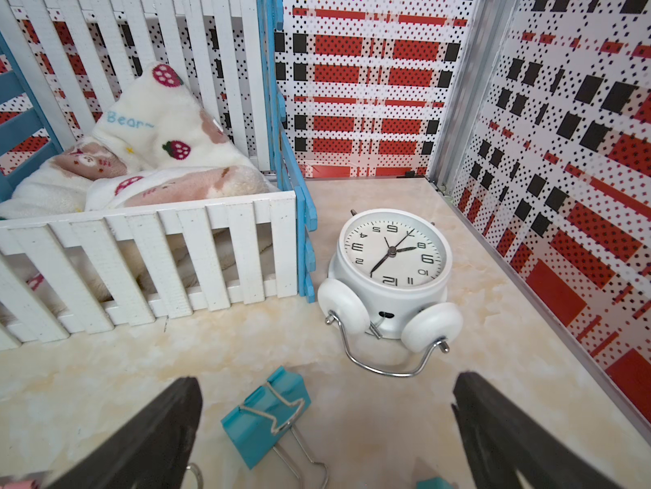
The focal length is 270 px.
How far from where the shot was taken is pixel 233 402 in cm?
19.5

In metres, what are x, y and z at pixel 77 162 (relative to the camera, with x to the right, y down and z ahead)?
(-0.292, -0.090, 0.318)

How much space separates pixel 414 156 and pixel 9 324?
54.1cm

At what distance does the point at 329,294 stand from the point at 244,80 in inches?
13.18

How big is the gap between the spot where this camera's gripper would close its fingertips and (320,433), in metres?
0.111

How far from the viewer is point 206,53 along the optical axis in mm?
343

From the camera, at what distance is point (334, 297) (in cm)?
20.9

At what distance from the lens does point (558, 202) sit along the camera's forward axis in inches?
12.68

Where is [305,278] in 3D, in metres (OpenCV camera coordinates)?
(-0.018, 0.028, 0.252)

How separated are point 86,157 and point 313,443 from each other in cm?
38.4

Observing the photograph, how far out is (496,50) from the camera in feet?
1.287

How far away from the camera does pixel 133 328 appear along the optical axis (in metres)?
0.233

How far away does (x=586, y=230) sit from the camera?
29.3cm

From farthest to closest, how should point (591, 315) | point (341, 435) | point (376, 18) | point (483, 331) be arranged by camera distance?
1. point (376, 18)
2. point (591, 315)
3. point (483, 331)
4. point (341, 435)

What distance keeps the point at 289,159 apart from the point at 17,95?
13.22 inches

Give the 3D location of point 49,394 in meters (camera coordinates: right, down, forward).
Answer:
(-0.195, 0.098, 0.192)

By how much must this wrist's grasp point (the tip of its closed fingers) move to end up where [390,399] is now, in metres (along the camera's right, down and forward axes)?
(0.048, 0.056, 0.106)

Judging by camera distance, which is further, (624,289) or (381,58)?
(381,58)

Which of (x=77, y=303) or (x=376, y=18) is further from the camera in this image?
(x=376, y=18)

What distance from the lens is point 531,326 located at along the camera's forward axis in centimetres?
25.8

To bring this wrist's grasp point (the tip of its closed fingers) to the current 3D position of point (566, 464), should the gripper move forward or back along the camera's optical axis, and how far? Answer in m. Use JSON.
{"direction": "back", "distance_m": 0.035}

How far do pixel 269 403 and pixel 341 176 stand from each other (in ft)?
1.308

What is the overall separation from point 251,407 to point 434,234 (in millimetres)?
205

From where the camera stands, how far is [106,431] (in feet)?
0.584

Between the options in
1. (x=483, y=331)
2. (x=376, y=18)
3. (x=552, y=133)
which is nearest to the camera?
(x=483, y=331)

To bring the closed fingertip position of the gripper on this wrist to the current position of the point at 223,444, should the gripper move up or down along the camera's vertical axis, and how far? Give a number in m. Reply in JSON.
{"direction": "down", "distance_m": 0.070}

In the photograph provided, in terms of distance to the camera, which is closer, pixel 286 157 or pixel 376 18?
pixel 286 157
